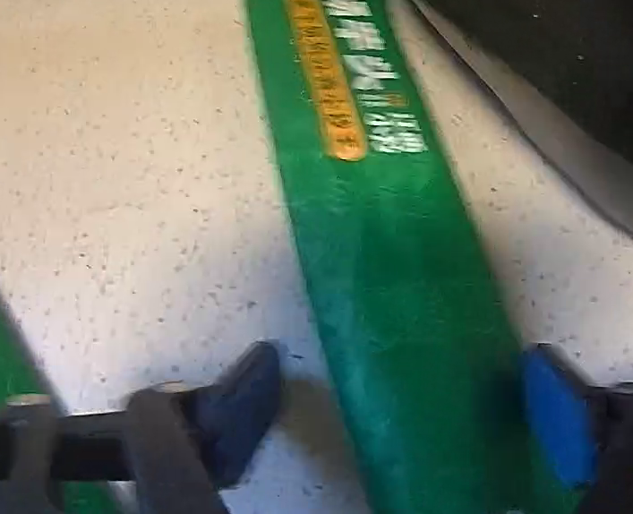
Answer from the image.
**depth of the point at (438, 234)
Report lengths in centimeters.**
17.7 cm

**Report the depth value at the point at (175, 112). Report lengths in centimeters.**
23.0 cm

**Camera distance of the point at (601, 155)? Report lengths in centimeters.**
16.7 cm

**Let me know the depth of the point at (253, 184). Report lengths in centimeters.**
20.8 cm

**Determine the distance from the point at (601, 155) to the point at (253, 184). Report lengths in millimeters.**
105 mm

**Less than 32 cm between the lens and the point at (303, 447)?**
yep

